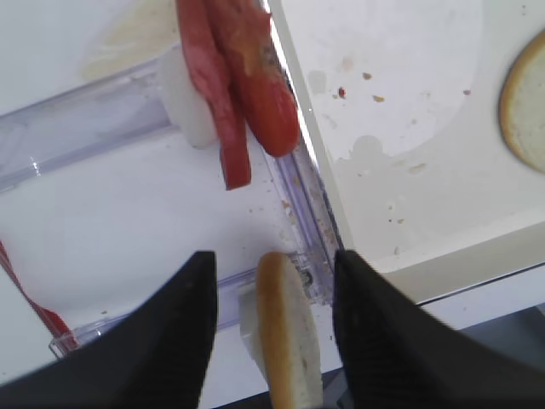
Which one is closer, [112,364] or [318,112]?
[112,364]

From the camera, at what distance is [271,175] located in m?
0.237

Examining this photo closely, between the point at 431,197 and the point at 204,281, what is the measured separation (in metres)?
0.187

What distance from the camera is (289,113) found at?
0.540 ft

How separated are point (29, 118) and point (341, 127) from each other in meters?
0.161

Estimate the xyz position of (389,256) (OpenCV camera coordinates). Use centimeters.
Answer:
(7.3, 4.6, 26.5)

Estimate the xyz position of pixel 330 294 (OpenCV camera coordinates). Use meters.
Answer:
(0.037, 0.072, 0.274)

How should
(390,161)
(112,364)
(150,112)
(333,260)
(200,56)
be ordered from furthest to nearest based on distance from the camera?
(333,260), (390,161), (150,112), (200,56), (112,364)

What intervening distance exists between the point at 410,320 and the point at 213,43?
12.6cm

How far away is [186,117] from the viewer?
0.550ft

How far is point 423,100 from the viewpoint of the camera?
226mm

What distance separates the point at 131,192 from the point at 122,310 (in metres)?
0.082

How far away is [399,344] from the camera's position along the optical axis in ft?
0.231

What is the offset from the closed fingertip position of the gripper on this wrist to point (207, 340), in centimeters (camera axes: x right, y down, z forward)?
(-1.8, 1.2, -1.5)

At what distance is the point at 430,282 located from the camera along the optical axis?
0.257 metres

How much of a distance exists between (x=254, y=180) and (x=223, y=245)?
4.6 cm

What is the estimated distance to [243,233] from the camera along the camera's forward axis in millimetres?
250

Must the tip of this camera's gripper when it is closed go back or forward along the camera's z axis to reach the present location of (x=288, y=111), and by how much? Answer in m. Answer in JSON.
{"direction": "forward", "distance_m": 0.043}

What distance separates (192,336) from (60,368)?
0.031m

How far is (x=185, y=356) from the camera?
0.276 feet

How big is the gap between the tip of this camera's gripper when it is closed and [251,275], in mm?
143

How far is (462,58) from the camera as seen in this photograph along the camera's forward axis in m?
0.219

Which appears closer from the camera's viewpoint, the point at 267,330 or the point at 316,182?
the point at 267,330

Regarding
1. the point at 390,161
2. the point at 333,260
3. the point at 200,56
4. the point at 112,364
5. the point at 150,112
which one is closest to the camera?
the point at 112,364

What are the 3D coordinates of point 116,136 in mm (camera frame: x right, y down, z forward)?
(-83, -25, 220)

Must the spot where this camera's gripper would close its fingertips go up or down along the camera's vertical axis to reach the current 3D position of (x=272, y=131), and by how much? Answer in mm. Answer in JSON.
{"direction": "up", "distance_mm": 50}

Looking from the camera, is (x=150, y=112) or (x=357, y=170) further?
(x=357, y=170)
